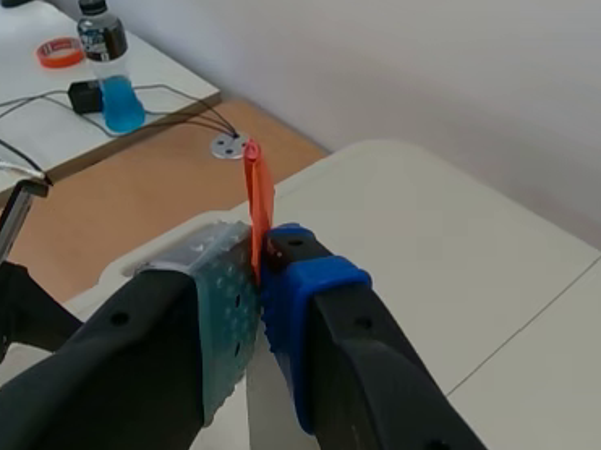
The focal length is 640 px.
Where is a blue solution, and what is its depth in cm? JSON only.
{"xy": [123, 110], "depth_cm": 106.7}
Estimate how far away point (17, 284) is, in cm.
27.5
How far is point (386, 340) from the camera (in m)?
0.089
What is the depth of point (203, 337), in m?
0.106
